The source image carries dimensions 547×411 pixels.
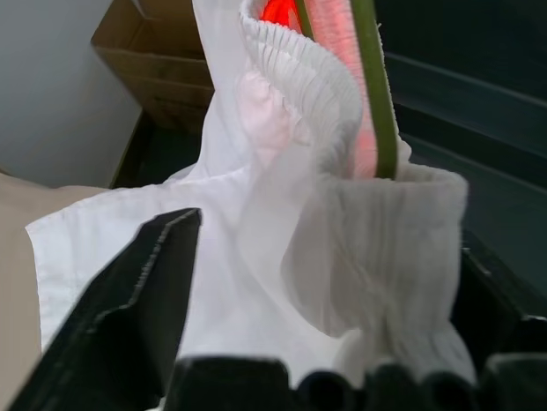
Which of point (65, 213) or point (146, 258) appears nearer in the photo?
point (146, 258)

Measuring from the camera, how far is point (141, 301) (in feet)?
0.204

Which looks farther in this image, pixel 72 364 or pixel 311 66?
pixel 311 66

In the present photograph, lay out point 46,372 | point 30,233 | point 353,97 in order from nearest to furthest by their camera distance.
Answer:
1. point 46,372
2. point 353,97
3. point 30,233

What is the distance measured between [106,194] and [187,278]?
0.276 metres

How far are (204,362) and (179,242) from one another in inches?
1.34

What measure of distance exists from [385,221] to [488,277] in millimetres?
22

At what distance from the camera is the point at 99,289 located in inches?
2.48

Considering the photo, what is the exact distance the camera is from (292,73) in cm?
10.2

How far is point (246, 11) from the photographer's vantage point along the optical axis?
0.118m

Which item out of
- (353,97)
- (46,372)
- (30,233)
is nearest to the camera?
(46,372)

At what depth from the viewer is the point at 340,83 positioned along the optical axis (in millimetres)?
85

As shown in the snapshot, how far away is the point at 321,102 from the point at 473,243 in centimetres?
5.0

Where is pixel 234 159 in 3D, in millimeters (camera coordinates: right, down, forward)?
(-31, -38, 282)

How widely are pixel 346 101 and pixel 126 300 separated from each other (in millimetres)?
64

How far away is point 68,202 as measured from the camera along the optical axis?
330 millimetres

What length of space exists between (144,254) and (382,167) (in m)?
0.054

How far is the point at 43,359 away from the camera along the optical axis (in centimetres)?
5.4

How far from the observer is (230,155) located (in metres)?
0.282

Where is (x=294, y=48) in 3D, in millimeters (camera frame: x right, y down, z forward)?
(6, -44, 98)

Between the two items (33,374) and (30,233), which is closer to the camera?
(33,374)

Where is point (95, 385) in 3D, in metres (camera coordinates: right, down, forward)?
(-0.029, 0.030, 0.057)

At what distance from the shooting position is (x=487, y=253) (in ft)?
0.228
